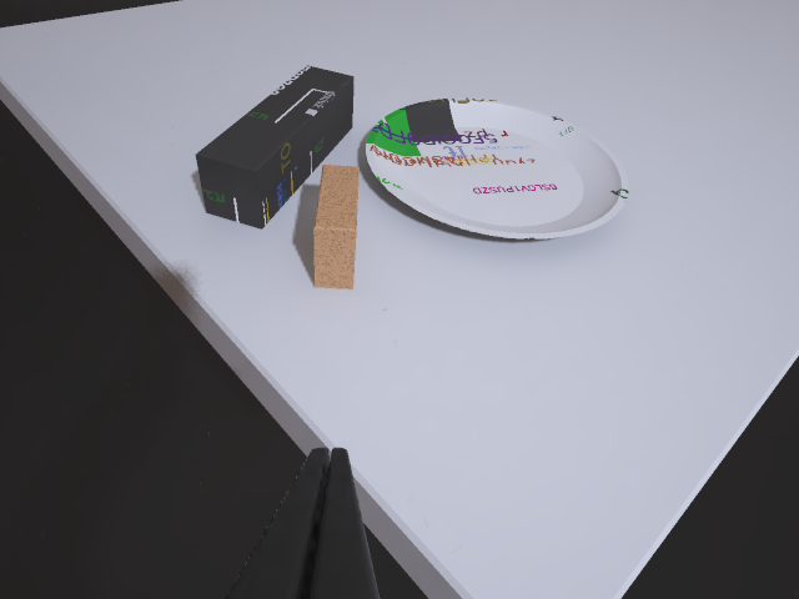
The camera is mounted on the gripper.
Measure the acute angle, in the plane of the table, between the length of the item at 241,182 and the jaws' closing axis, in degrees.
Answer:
71 deg
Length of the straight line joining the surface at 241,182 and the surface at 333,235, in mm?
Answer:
68 millimetres
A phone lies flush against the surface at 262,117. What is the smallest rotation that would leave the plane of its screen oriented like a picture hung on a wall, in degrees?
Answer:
90 deg
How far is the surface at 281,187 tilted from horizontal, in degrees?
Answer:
90 deg
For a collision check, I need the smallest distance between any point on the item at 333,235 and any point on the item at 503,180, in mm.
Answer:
22 millimetres
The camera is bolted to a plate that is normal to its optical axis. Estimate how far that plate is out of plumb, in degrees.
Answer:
44 deg
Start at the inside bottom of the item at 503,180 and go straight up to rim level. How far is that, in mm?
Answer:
10 millimetres
